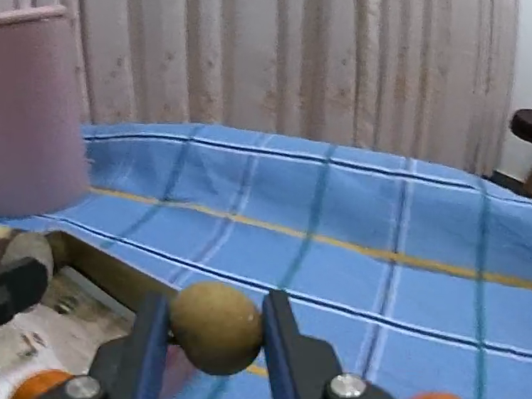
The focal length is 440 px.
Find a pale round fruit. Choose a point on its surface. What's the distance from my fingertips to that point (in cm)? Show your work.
Where the fingertips would meet: at (213, 316), depth ~ 12.9 cm
Pale round fruit: at (217, 326), depth ~ 10.8 cm
Forward = object depth - fingertip depth = 10.8 - 12.9 = -2.1 cm
Right of the fingertips ~ 0.1 cm
Down from the fingertips ~ -0.3 cm
Total distance = sqrt(forward**2 + right**2 + down**2) = sqrt((-2.1)**2 + 0.1**2 + (-0.3)**2) = 2.1 cm
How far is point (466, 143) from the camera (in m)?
1.968
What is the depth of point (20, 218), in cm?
44.1
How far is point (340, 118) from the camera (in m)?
1.427
